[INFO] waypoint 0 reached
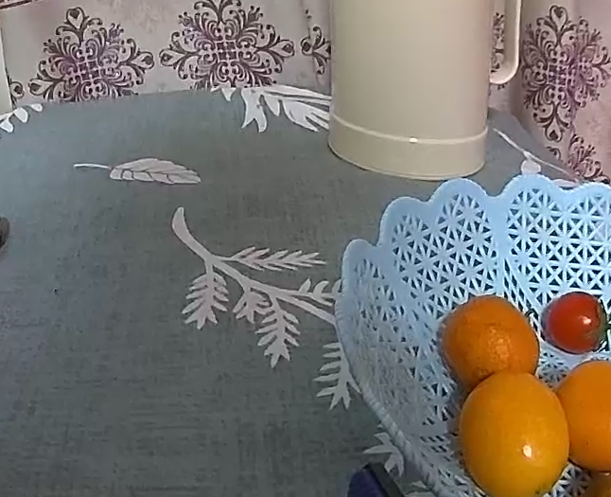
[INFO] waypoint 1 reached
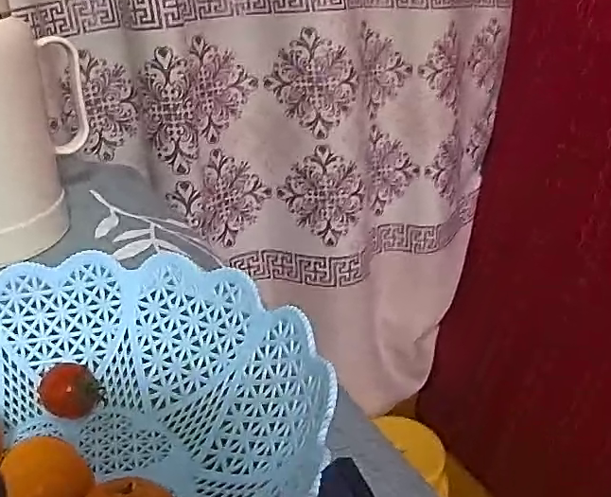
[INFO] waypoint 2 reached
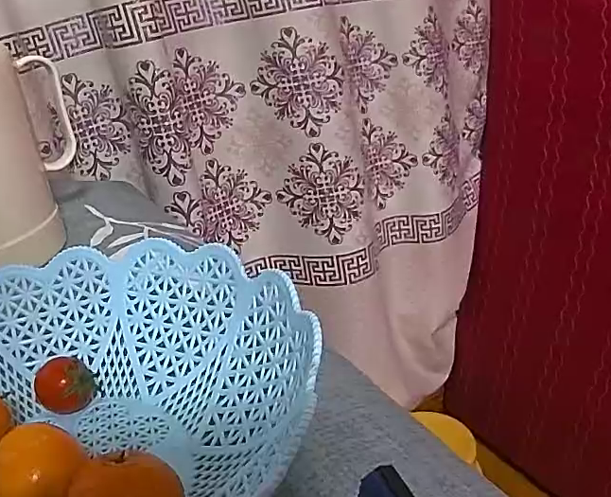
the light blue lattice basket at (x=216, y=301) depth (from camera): 10in
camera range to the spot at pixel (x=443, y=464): 8in
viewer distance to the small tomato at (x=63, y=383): 9in
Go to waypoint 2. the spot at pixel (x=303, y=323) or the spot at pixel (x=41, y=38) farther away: the spot at pixel (x=41, y=38)
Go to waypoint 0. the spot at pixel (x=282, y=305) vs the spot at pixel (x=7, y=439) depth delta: 3in
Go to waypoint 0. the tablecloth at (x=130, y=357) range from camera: 9in
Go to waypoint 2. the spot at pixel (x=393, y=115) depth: 35in
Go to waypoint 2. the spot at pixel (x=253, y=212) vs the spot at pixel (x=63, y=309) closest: the spot at pixel (x=63, y=309)
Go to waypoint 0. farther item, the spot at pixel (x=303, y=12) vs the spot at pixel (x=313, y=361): the spot at pixel (x=303, y=12)
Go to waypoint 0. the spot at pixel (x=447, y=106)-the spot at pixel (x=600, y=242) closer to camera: the spot at pixel (x=600, y=242)
